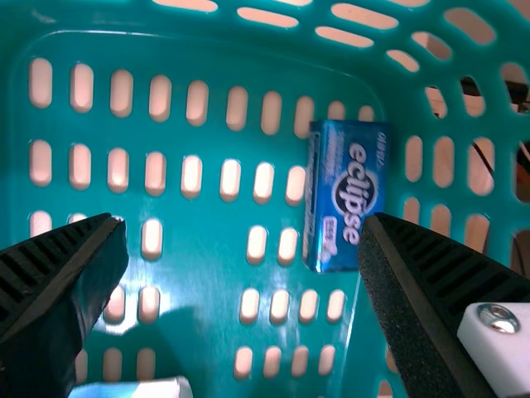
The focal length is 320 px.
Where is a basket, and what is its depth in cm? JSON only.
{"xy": [162, 114], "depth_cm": 16.1}
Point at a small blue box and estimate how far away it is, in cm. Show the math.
Pixel: (349, 151)
Opposite edges: (339, 270), (350, 121)
Size in the image = √((350 − 339)² + (270 − 121)²) = 149 px
Actual size ≈ 7.5 cm
Depth = focal length × actual size ÷ size in the image = 320 × 7.5 ÷ 149 = 16.1 cm
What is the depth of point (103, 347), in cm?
17.6
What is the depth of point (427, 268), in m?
0.086
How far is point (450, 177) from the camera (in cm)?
14.1
